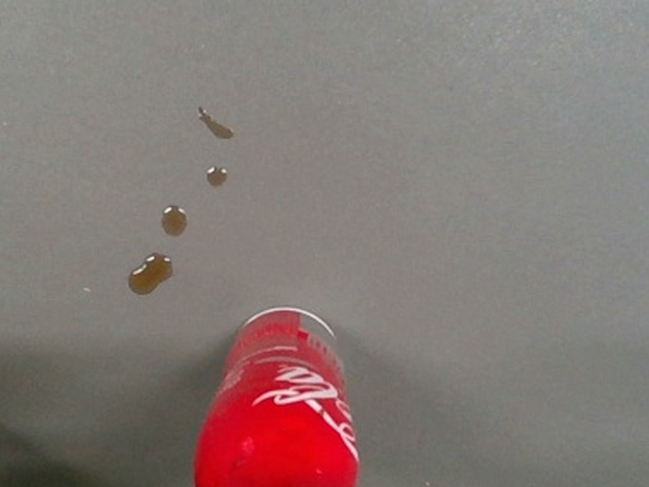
Input: How far do you reckon the bottle at (279, 475) is from point (69, 52) in centimetres? Number only.
Output: 20.8
Input: How far do you reckon point (214, 216) is from point (175, 438) in centimetres? Number only.
Output: 11.0
Input: How far do you reckon point (163, 210) is from point (89, 300) in centimetres? Number only.
Output: 5.6
Input: How far do you reckon point (612, 484) is from point (459, 196) in centimetres? Number only.
Output: 16.8
Input: What depth does the camera see the bottle at (279, 475) at in centimetres? Number only.
Output: 17.3
Input: Is the camera more than 20 centimeters away from point (612, 484)? Return a boolean.
Output: True
